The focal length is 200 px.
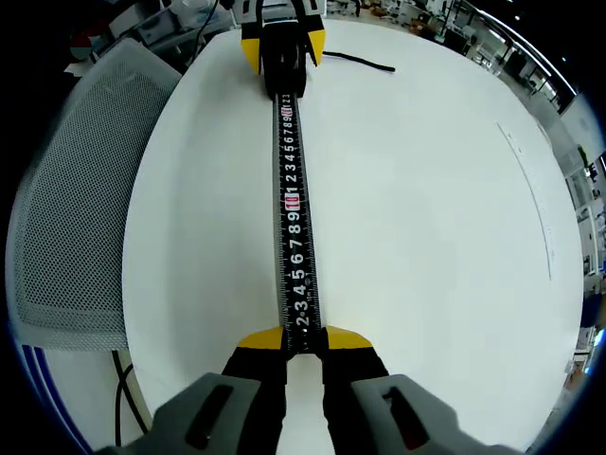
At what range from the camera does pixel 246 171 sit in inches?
6.26

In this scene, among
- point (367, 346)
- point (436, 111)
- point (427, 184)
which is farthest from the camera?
point (436, 111)

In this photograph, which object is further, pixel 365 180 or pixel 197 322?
pixel 365 180

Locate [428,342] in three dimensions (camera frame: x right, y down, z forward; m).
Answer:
(0.098, 0.087, 0.122)

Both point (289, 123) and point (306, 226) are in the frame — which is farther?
point (289, 123)

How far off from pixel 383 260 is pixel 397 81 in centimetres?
25.7

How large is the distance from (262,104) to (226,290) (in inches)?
7.45

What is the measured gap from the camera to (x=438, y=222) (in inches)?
5.83

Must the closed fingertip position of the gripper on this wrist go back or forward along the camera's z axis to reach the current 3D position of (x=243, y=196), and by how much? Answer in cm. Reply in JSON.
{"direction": "forward", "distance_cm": 2.7}

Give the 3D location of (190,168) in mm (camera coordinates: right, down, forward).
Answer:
(-111, -64, 162)

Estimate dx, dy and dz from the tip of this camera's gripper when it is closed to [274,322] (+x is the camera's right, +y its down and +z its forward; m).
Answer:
(-0.026, -0.001, 0.003)

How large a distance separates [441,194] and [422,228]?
0.150 ft

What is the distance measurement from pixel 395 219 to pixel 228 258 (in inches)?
5.19

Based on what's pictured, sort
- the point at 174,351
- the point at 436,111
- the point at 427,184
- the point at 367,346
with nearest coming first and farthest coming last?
the point at 367,346 → the point at 174,351 → the point at 427,184 → the point at 436,111

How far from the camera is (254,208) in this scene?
0.493 ft

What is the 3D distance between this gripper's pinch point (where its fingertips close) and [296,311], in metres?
0.02

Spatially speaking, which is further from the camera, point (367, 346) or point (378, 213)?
point (378, 213)

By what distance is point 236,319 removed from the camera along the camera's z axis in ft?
0.42

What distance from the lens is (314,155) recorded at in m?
0.16

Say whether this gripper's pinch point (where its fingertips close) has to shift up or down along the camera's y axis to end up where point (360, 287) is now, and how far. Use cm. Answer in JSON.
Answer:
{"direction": "up", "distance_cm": 2.4}

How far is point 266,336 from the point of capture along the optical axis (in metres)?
0.09

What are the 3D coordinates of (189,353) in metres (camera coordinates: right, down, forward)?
(-0.093, 0.095, 0.120)

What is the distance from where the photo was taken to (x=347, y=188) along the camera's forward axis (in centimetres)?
15.5

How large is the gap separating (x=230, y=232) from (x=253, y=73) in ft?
0.76

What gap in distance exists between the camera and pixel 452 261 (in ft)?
0.46

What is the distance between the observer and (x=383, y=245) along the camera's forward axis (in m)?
0.14
